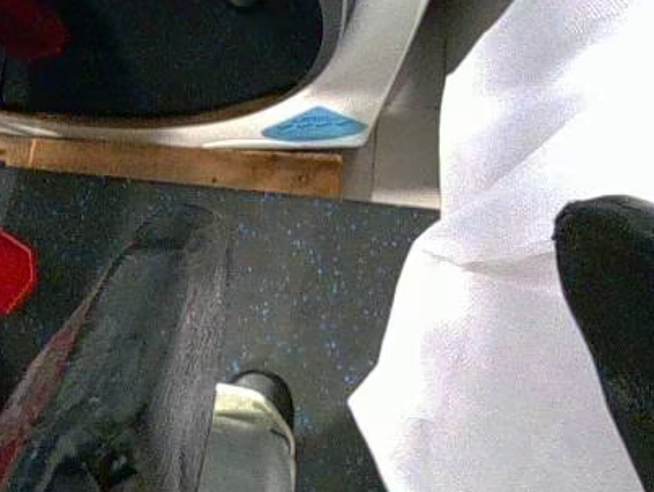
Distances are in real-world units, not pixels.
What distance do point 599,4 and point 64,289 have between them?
0.562 metres

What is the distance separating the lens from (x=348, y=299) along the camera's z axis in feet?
2.066

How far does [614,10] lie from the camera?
18.8 centimetres

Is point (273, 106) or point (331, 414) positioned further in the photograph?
point (331, 414)

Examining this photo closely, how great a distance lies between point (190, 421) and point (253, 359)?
56.1cm

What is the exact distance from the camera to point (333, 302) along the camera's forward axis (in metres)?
0.630

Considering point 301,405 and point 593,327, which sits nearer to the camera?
point 593,327

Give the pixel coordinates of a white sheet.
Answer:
(617, 69)

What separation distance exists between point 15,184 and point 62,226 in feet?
0.229

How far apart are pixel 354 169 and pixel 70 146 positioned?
0.320m

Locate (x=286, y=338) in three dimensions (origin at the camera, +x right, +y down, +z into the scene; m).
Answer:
(-0.039, 0.090, 0.627)

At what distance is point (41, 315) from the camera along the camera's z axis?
620 mm

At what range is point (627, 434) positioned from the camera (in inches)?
3.55

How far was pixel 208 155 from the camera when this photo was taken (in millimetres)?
699

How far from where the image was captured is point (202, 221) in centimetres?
8.3

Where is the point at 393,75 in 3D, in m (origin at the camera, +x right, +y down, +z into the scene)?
(0.051, -0.129, 0.483)

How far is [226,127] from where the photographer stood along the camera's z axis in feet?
1.924

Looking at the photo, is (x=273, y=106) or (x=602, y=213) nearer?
(x=602, y=213)
